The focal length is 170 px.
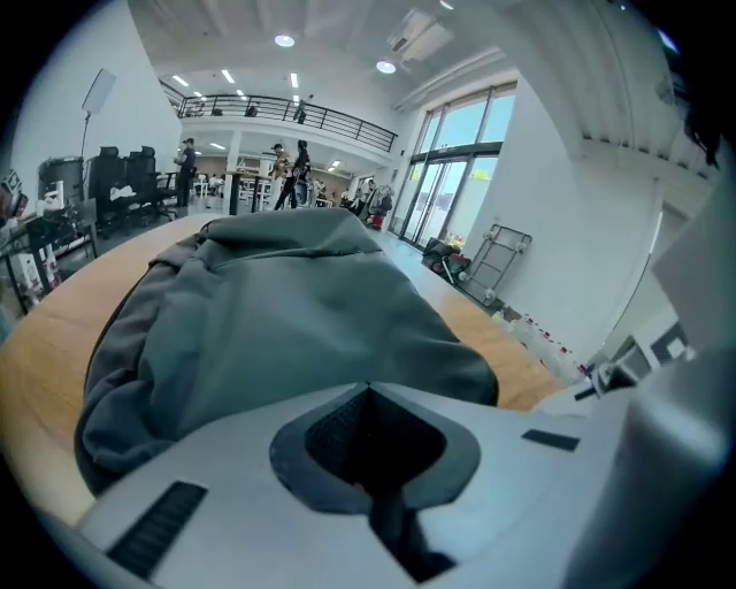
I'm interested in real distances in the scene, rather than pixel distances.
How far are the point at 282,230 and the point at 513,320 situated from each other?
2475 mm

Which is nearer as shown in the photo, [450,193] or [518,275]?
[518,275]

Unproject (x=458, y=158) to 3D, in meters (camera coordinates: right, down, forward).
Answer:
(2.124, -3.174, 3.058)

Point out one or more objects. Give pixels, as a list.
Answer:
- grey fabric (289, 312)

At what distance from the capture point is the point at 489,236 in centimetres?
218.0

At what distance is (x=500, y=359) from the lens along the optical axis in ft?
0.904

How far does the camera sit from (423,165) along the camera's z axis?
13.288 ft

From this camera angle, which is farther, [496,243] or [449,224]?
[449,224]

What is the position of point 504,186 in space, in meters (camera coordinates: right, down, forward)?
(2.142, -1.695, 1.980)

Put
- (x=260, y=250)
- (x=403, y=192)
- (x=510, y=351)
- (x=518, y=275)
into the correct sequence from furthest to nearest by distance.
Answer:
(x=403, y=192), (x=518, y=275), (x=510, y=351), (x=260, y=250)

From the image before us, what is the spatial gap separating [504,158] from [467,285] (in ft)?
7.381

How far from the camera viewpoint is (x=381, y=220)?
553.7cm

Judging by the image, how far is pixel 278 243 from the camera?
176mm

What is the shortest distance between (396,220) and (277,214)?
5776 millimetres

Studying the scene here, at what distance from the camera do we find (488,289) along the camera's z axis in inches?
81.86

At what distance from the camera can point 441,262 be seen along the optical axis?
9.089ft

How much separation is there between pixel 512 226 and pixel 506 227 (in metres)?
0.091

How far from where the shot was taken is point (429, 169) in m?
4.016
